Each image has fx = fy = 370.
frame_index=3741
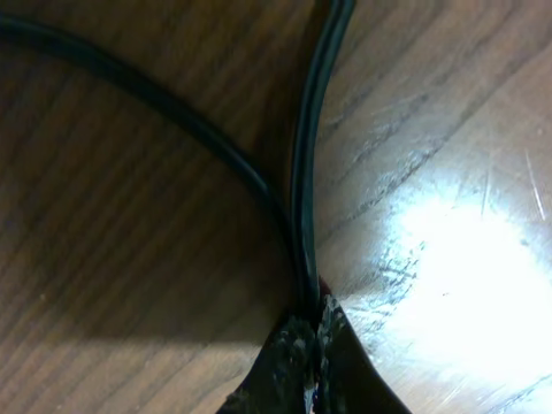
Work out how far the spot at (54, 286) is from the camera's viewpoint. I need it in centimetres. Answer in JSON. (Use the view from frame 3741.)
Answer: {"value_cm": 9.5}
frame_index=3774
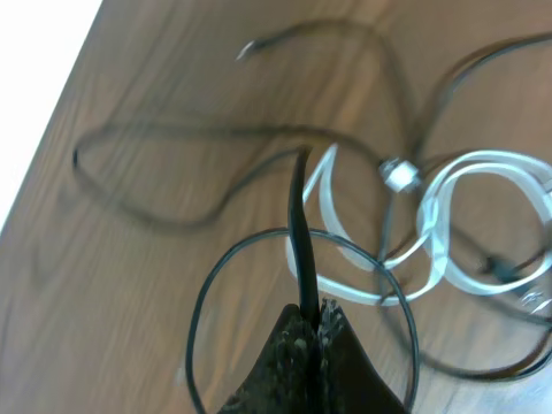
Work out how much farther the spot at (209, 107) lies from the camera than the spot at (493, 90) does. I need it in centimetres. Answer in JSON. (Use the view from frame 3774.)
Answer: {"value_cm": 10.6}
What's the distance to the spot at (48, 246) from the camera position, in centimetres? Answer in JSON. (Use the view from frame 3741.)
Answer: {"value_cm": 9.2}
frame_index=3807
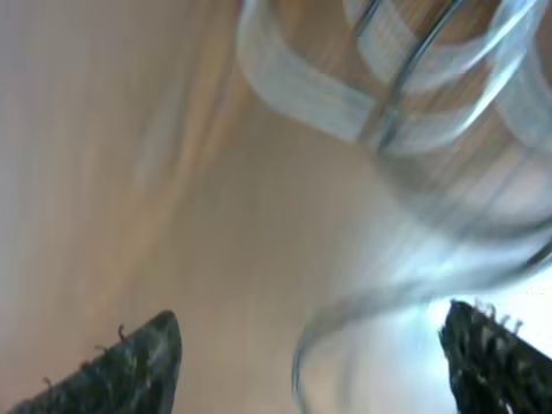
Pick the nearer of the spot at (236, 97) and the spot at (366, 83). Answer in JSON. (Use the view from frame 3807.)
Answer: {"value": "spot at (366, 83)"}
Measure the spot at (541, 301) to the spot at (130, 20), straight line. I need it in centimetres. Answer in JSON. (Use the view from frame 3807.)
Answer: {"value_cm": 33.0}
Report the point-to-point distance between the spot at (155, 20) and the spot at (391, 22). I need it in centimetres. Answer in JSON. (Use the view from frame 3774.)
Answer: {"value_cm": 26.4}
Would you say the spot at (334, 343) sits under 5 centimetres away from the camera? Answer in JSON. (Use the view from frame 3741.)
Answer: {"value": false}
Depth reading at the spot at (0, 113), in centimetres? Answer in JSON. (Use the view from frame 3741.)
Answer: {"value_cm": 8.1}
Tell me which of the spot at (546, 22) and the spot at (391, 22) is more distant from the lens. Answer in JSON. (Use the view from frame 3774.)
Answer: {"value": "spot at (391, 22)"}
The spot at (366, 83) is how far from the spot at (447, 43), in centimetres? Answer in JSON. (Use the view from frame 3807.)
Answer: {"value_cm": 4.8}
